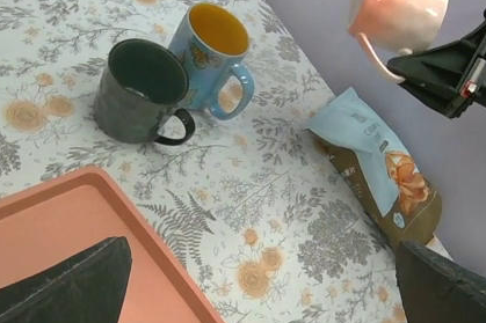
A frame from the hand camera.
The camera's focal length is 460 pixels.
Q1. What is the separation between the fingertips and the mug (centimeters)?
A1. 41.5 centimetres.

